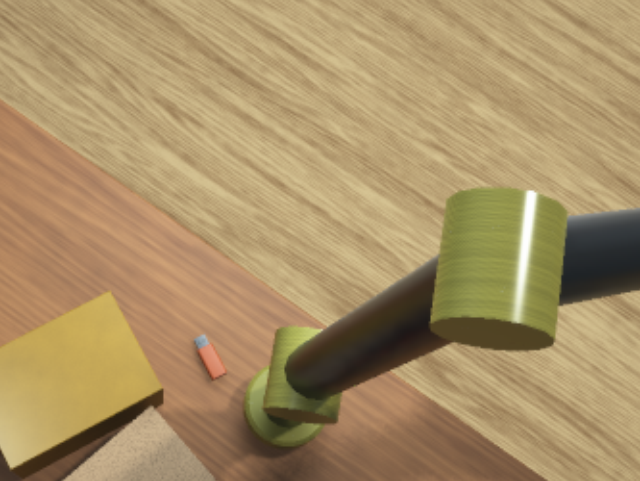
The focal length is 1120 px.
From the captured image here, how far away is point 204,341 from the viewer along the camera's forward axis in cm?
111.6

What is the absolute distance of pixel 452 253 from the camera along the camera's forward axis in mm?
577

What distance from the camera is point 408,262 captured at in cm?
206.4

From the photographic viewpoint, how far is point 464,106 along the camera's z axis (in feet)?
7.12

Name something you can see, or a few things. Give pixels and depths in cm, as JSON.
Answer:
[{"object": "box", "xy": [62, 385], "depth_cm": 99.8}]
